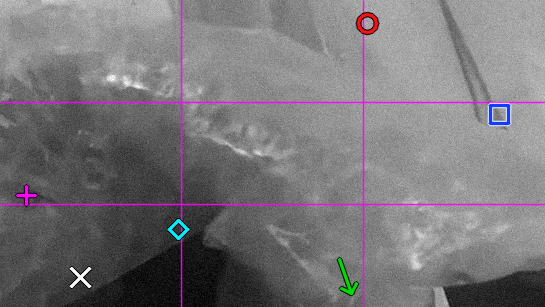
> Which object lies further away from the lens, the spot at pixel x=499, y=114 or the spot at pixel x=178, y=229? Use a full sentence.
Of the spot at pixel x=499, y=114 and the spot at pixel x=178, y=229, the one farther from the camera is the spot at pixel x=499, y=114.
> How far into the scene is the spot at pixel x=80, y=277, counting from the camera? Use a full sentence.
Along the camera's viewing axis, the spot at pixel x=80, y=277 is 11.5 centimetres out.
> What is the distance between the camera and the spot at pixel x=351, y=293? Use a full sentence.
Along the camera's viewing axis, the spot at pixel x=351, y=293 is 10.9 centimetres out.
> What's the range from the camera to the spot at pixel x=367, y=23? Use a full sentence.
The depth at the spot at pixel x=367, y=23 is 15.4 centimetres.
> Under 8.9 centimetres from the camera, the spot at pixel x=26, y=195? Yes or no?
No.
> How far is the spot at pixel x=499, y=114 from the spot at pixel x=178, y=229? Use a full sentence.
The straight-line distance between the spot at pixel x=499, y=114 and the spot at pixel x=178, y=229 is 12.4 centimetres.
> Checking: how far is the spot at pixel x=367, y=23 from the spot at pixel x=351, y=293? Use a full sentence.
Measured point to point, the spot at pixel x=367, y=23 and the spot at pixel x=351, y=293 are 10.0 centimetres apart.
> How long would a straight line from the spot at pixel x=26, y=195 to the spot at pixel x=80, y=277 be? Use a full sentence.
Between the spot at pixel x=26, y=195 and the spot at pixel x=80, y=277, the distance is 2.7 centimetres.
